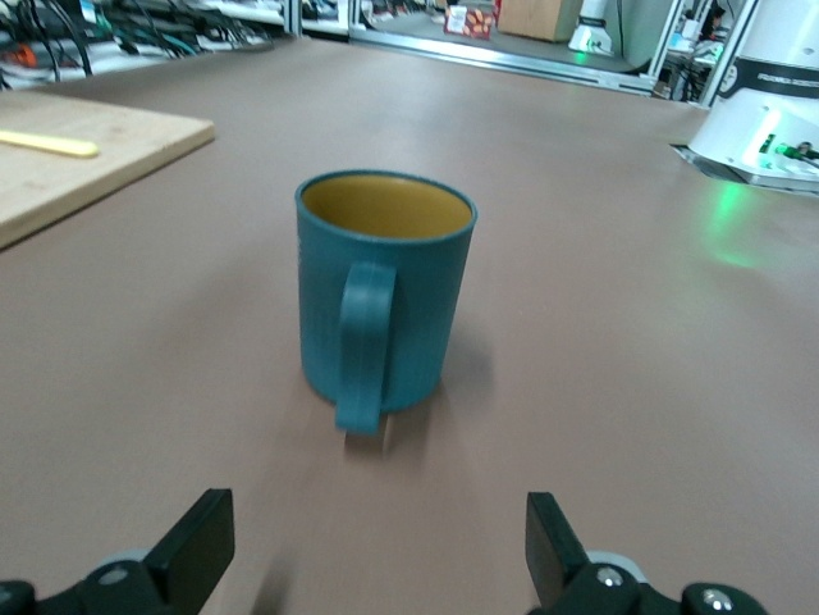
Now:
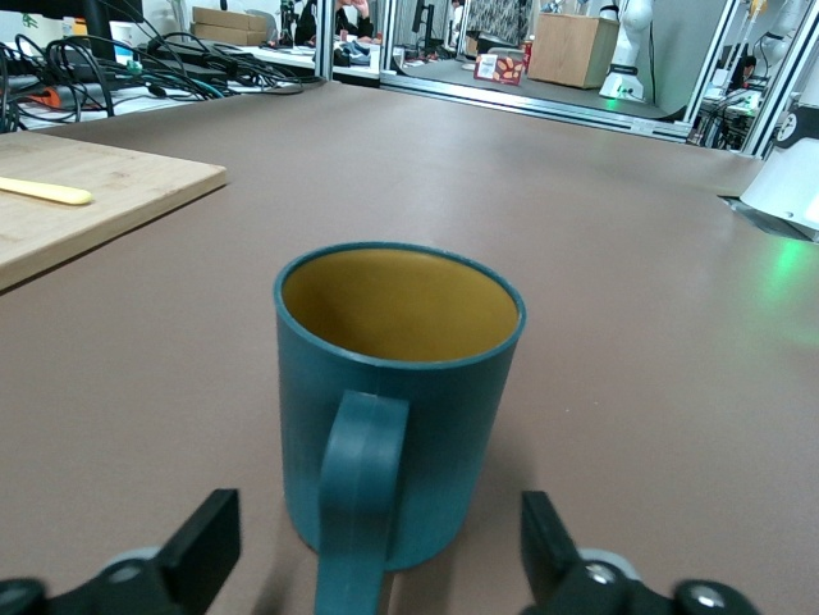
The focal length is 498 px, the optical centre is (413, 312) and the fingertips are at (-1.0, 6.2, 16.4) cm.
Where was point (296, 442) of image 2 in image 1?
[314, 316]
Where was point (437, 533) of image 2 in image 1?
[418, 381]
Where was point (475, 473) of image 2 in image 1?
[444, 338]
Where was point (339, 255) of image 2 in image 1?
[339, 179]
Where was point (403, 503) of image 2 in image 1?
[393, 349]
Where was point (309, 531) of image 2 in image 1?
[325, 383]
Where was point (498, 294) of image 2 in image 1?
[458, 204]
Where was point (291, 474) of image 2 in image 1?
[308, 345]
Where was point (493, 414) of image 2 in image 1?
[456, 289]
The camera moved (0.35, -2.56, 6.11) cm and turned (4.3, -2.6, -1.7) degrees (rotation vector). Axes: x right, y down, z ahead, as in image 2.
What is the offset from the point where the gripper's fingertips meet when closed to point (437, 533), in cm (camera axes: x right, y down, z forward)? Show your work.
In image 1: (418, 381)
Lens distortion: small
Corrected for the turn = (418, 381) rotated by (-4.3, 2.6, 1.7) degrees = (438, 420)
Parallax in y = 420 - 533 = -113 px
Pixels from centre = 420 - 312 = 108 px
Depth = (focal length * move down - pixels from centre * move ahead) / parallax = (498 * (-2.56) - 108 * 6.11) / (-113) = (-1274.88 - 659.88) / (-113) = -1934.76 / (-113) = 17.1 cm
Right of the camera = (x - centre x) * depth / focal length = (437 - 413) * 17.1 / 498 = 0.8 cm
Down from the camera = (y - centre y) * depth / focal length = (533 - 312) * 17.1 / 498 = 7.6 cm
Offset = (right, down, depth) - fingertips = (0.8, 7.6, 17.1) - (-1.0, 6.2, 16.4) = (1.8, 1.4, 0.7) cm
Between the fingers? maybe
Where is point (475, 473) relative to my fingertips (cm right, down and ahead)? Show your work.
In image 1: (444, 338)
Lens distortion: small
Corrected for the turn = (444, 338) rotated by (-4.3, 2.6, 1.7) degrees = (466, 377)
Parallax in y = 377 - 473 = -96 px
Pixels from centre = 377 - 312 = 65 px
Depth = (focal length * move down - pixels from centre * move ahead) / parallax = (498 * (-2.56) - 65 * 6.11) / (-96) = (-1274.88 - 397.15) / (-96) = -1672.03 / (-96) = 17.4 cm
Right of the camera = (x - centre x) * depth / focal length = (475 - 413) * 17.4 / 498 = 2.2 cm
Down from the camera = (y - centre y) * depth / focal length = (473 - 312) * 17.4 / 498 = 5.6 cm
Offset = (right, down, depth) - fingertips = (2.2, 5.6, 17.4) - (-1.0, 6.2, 16.4) = (3.2, -0.6, 1.0) cm
Between the fingers? maybe
